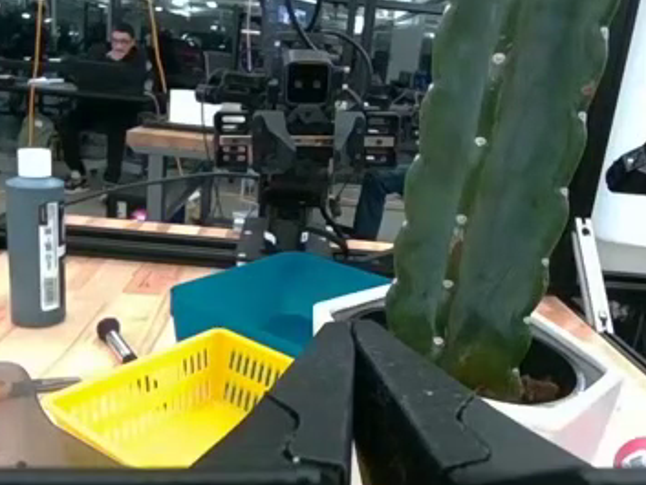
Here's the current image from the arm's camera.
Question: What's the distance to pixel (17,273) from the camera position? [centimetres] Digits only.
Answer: 53.5

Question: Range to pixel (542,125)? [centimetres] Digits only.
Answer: 23.1

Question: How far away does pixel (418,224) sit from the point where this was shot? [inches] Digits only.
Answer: 10.5

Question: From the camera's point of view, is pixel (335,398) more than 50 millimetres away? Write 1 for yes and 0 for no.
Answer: 1

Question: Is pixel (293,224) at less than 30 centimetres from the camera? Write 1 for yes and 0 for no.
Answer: 0

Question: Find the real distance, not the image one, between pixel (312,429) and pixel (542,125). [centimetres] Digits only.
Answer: 19.8

